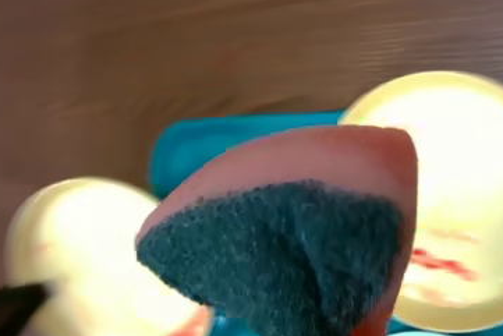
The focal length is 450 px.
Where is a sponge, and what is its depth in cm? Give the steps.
Location: (276, 251)
Edge pixels: (249, 324), (389, 200)
Apparent size = √((389 − 249)² + (324 − 200)²) = 187 px
Actual size ≈ 3.5 cm
Depth = focal length × actual size / apparent size = 450 × 3.5 / 187 = 8.4 cm
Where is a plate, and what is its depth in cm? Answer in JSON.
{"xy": [127, 328], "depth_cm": 40.8}
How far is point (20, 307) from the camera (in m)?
0.380
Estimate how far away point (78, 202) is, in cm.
38.1
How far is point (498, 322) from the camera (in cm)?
30.4
